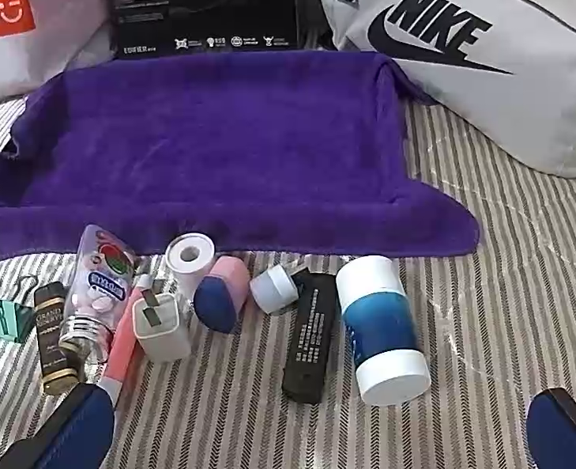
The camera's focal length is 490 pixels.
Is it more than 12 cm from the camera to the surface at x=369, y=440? Yes
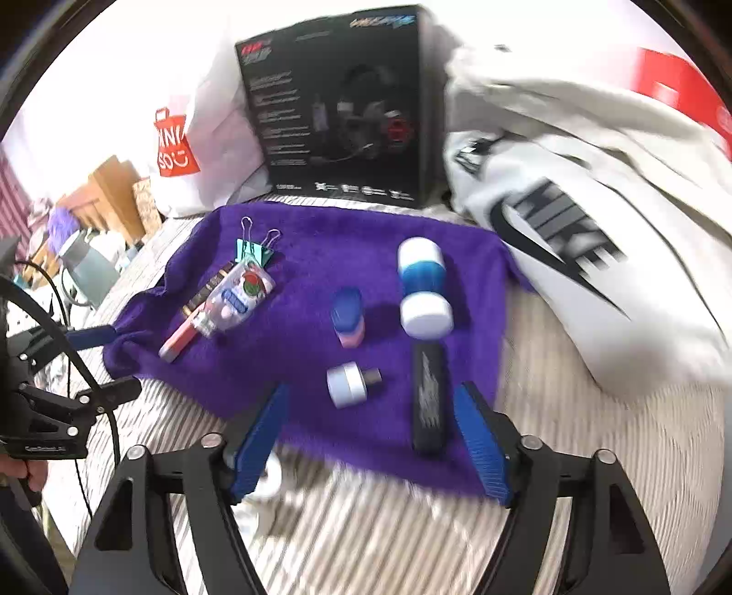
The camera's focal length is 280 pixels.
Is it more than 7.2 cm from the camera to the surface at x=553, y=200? Yes
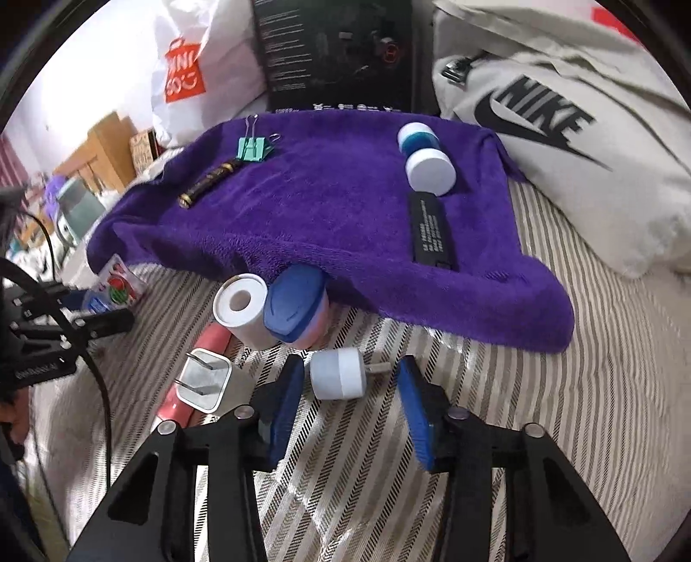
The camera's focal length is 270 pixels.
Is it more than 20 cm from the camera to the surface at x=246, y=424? No
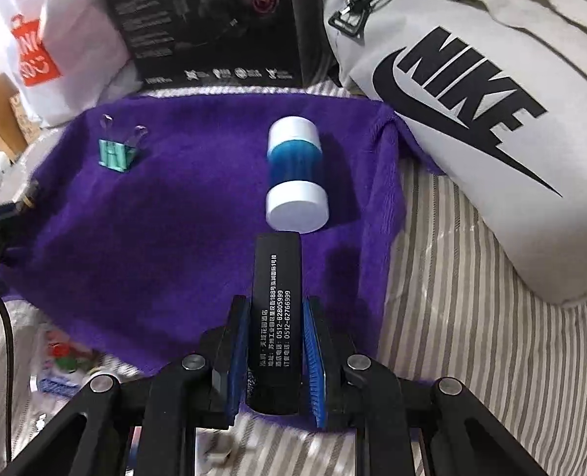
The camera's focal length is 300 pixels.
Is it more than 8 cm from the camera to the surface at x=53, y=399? Yes
